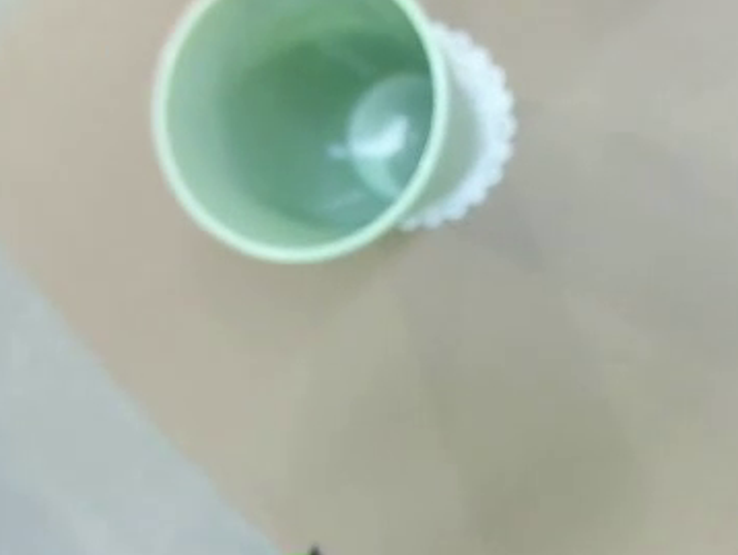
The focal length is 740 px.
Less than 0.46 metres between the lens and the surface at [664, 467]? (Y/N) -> Y.
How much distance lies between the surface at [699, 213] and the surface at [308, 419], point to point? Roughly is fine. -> 0.23 metres.
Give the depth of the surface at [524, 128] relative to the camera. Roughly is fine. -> 0.34 metres.
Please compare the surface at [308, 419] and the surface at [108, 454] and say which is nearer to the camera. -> The surface at [308, 419].
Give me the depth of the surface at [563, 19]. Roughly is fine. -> 0.33 metres.
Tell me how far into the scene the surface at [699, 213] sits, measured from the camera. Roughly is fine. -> 0.33 metres.
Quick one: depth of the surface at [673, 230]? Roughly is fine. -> 0.33 metres.
